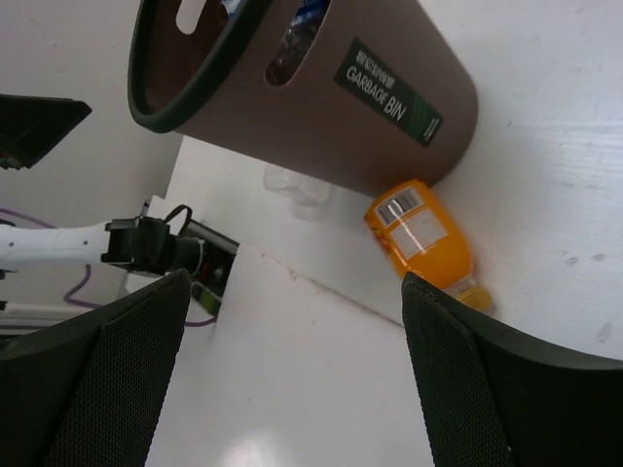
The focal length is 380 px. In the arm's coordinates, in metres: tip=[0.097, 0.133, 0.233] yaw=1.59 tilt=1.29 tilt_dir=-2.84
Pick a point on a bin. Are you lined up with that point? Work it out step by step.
Bin: pixel (375, 114)
Where the gripper would land, going straight down: (496, 318)
Error right in the image ≈ -0.019 m
Error up in the image ≈ 0.129 m
Image right, in the arm's axes = (cos(yaw), sin(yaw)) = (cos(1.59), sin(1.59)) = (-0.019, 1.000)
Image up, in the arm's axes = (-sin(yaw), cos(yaw)) = (-1.000, -0.019)
Move = error right × image right + error up × image up = -0.019 × (-0.019, 1.000) + 0.129 × (-1.000, -0.019) = (-0.129, -0.021) m
Goal = tip + move = (0.097, 0.133) + (-0.129, -0.021) = (-0.032, 0.112) m
Length of the move = √((-0.129)² + (-0.021)²) = 0.131 m
Lined up (within 0.02 m)? 0.131 ≥ 0.02, so no
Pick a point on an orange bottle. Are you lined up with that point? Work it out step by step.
Orange bottle: pixel (416, 233)
Where the gripper would land, going straight down: (496, 318)
Error right in the image ≈ -0.031 m
Error up in the image ≈ 0.063 m
Image right, in the arm's axes = (cos(yaw), sin(yaw)) = (cos(1.59), sin(1.59)) = (-0.019, 1.000)
Image up, in the arm's axes = (-sin(yaw), cos(yaw)) = (-1.000, -0.019)
Move = error right × image right + error up × image up = -0.031 × (-0.019, 1.000) + 0.063 × (-1.000, -0.019) = (-0.062, -0.032) m
Goal = tip + move = (0.097, 0.133) + (-0.062, -0.032) = (0.035, 0.101) m
Length of the move = √((-0.062)² + (-0.032)²) = 0.070 m
Lined up (within 0.02 m)? 0.070 ≥ 0.02, so no
